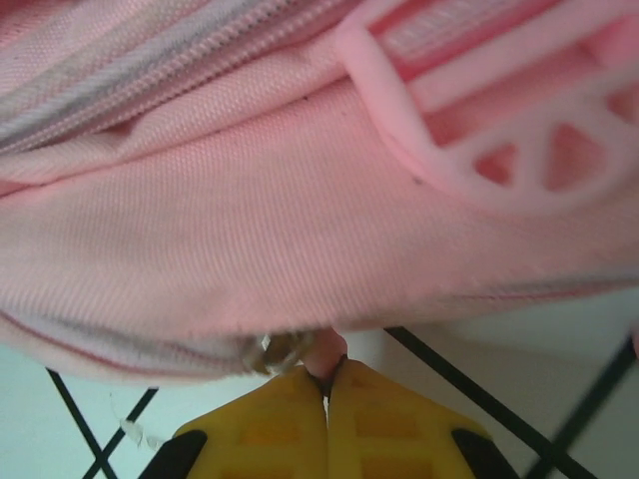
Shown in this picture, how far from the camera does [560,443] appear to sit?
89 millimetres

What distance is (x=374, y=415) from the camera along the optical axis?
7.0 cm

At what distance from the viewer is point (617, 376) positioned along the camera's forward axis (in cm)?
8.8

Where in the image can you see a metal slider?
[280,352]

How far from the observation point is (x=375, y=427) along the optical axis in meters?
0.070

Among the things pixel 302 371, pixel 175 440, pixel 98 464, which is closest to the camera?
pixel 175 440

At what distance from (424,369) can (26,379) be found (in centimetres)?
16.4

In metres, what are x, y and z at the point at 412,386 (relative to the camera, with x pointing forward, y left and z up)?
(0.105, -0.025, -0.038)

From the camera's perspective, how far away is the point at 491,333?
0.331 ft

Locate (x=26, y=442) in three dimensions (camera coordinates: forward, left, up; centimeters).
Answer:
(15.4, 11.5, -7.8)

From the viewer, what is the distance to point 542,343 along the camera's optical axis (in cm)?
9.6

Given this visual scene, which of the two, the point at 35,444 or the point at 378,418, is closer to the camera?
the point at 378,418

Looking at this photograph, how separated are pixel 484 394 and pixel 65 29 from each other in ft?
0.460

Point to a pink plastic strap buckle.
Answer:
(519,150)

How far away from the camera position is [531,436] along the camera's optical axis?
0.300 ft

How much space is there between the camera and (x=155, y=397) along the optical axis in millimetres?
136

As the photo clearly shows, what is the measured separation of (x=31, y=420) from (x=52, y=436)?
0.015 meters

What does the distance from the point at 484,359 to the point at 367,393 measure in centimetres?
4.1

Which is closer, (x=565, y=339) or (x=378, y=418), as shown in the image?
(x=378, y=418)
